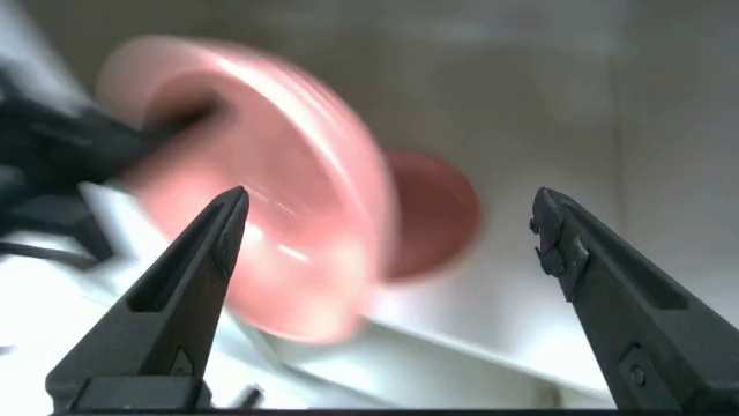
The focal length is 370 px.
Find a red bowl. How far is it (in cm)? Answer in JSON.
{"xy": [437, 217], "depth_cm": 36.2}
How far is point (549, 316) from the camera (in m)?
0.30
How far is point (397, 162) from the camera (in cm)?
40.8
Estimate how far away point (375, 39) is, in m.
0.56
